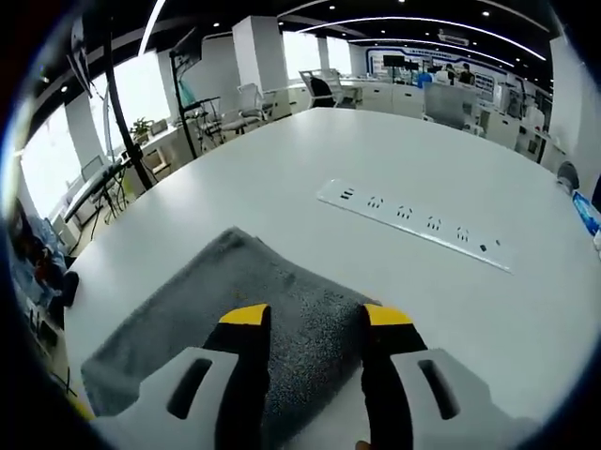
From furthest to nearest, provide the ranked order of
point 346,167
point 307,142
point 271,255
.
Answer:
point 307,142
point 346,167
point 271,255

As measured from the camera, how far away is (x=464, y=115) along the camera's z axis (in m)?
1.362

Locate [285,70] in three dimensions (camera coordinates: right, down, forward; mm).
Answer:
(-562, -3250, 3438)

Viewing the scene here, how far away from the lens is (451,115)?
1.412 metres

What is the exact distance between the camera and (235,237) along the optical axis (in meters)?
0.222

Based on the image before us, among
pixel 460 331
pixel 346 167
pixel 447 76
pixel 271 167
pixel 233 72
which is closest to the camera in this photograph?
pixel 460 331

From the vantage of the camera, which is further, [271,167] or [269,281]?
[271,167]

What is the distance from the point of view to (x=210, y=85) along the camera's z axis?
3220mm

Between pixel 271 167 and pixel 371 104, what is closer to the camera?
pixel 271 167

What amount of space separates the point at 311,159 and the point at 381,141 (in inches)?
7.60

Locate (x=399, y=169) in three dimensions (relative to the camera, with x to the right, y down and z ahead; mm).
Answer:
(159, -88, 322)

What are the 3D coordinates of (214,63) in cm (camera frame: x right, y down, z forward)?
(-214.6, -347.7, 300.4)

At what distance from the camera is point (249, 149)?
18.97 inches

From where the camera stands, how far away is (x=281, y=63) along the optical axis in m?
3.281

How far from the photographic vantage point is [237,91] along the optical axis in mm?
3717

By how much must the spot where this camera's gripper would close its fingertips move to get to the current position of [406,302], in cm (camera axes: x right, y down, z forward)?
(7.4, 1.9, 2.3)

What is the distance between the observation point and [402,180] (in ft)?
0.963

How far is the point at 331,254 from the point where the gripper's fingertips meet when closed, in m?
0.078

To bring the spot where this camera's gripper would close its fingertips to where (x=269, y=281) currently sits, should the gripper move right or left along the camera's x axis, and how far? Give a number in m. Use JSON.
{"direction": "left", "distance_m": 0.049}

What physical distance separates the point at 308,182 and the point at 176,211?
251mm

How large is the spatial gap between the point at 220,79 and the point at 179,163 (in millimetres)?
2501

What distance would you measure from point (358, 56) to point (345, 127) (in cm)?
683.8

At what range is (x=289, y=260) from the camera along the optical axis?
0.203 m

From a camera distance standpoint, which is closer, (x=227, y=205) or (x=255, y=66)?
(x=227, y=205)

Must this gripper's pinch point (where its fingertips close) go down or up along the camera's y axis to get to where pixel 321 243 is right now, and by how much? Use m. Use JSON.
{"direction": "up", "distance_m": 0.028}

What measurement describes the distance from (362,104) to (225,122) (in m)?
2.059

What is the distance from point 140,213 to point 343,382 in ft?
1.604
